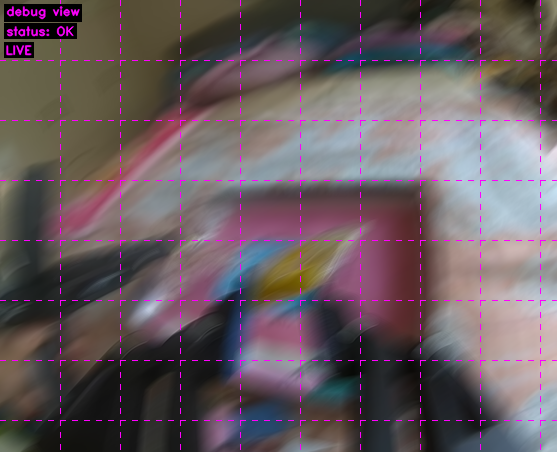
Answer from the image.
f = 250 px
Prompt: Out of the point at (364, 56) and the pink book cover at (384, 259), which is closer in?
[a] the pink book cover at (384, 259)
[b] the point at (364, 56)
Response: [a]

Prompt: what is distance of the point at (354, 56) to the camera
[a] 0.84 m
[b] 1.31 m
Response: [a]

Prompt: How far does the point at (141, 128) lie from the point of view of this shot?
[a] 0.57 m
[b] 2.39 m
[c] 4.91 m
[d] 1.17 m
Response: [b]

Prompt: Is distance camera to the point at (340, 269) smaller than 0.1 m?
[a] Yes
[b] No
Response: [b]

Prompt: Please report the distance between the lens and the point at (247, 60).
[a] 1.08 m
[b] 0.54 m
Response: [a]

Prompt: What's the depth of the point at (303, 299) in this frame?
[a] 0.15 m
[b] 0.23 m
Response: [b]

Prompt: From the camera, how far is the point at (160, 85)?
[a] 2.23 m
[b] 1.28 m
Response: [a]

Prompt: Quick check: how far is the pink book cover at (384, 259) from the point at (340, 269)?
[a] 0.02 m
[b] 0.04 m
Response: [b]

